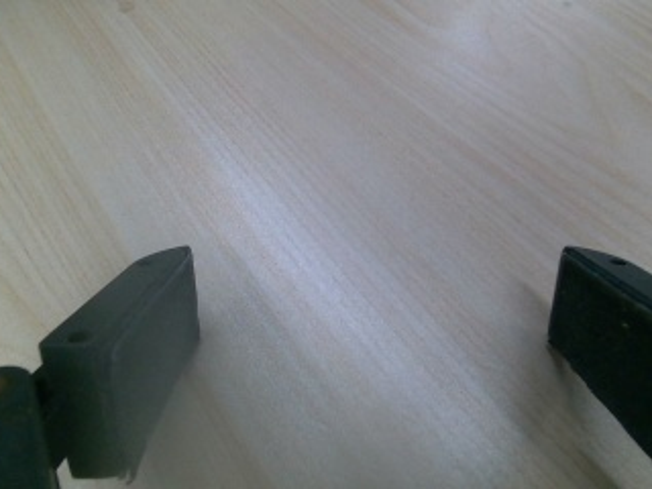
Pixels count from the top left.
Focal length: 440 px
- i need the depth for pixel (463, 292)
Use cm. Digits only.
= 10.7
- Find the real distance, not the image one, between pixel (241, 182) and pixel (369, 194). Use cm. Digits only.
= 3.6
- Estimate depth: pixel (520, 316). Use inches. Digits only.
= 4.1
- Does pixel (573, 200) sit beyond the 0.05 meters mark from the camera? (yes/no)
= Yes.
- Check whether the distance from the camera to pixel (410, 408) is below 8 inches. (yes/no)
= Yes.
